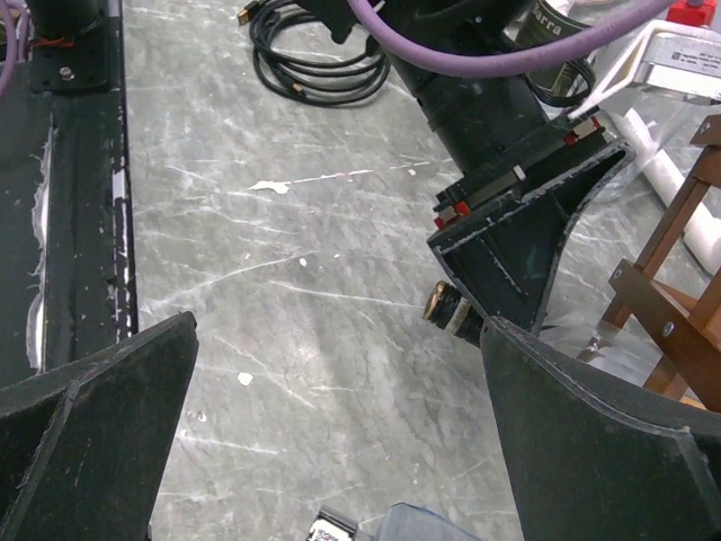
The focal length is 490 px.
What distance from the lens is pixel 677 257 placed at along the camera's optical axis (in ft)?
1.485

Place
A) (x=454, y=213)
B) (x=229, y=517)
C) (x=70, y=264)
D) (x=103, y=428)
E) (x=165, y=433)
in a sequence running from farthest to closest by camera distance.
1. (x=70, y=264)
2. (x=229, y=517)
3. (x=454, y=213)
4. (x=165, y=433)
5. (x=103, y=428)

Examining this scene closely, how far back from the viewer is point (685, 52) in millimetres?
221

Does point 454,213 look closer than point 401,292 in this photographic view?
Yes

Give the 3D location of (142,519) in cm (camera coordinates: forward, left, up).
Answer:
(11.4, 5.1, -5.9)

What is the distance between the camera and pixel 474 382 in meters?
0.375

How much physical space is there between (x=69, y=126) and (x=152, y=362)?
427 mm

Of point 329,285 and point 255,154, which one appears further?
point 255,154

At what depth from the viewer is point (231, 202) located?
0.430 metres

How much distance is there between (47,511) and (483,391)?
13.03 inches

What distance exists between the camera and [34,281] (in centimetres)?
37.2

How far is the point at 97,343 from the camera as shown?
1.178ft

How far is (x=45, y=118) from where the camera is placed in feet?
1.470

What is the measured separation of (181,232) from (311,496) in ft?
0.768

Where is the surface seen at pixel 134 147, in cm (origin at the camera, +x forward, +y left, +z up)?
(44.9, 21.0, 11.5)

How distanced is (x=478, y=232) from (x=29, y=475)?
20.3cm

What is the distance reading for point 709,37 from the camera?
223 millimetres

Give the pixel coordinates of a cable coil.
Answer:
(319, 58)
